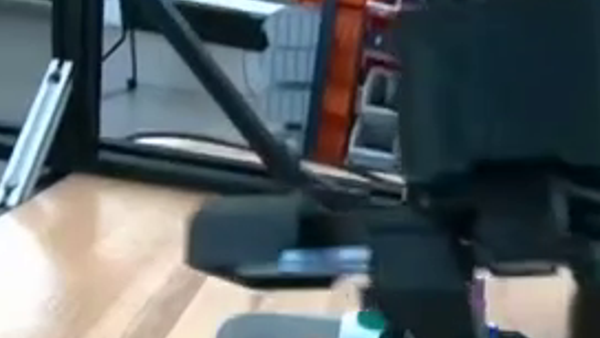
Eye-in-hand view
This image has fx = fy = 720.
The spot at (318, 89) or the spot at (404, 319), which one's closer?
=> The spot at (404, 319)
Is the gap between the camera and the spot at (365, 40) smaller than 4 ft?
=> No
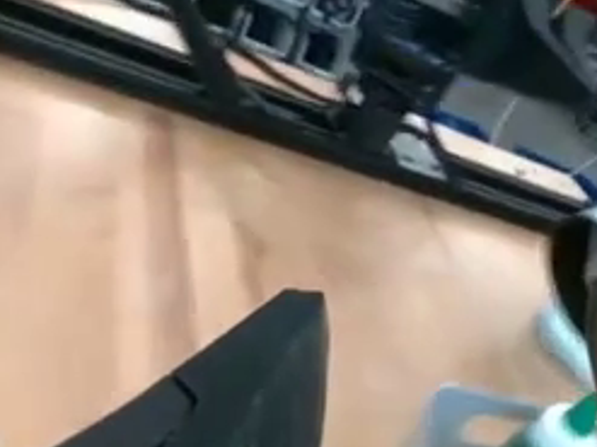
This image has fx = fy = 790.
The spot at (105, 368) or the spot at (242, 122), which one's closer?
=> The spot at (105, 368)
Is the gap between the camera and the spot at (494, 329) smaller than 1 ft?
=> No
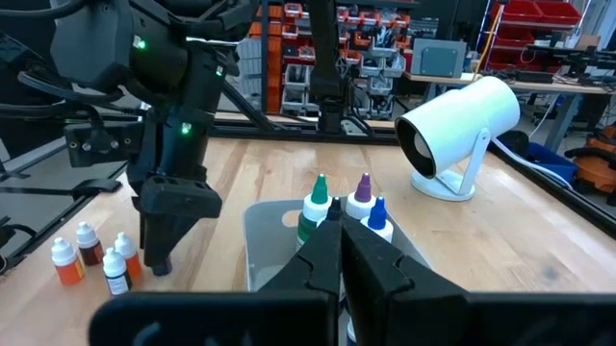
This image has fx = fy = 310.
The spot at (295, 102) or the spot at (146, 104), which one's closer?
=> The spot at (146, 104)
Is the gap between the camera and the spot at (71, 176) smaller than 10 ft?
=> Yes
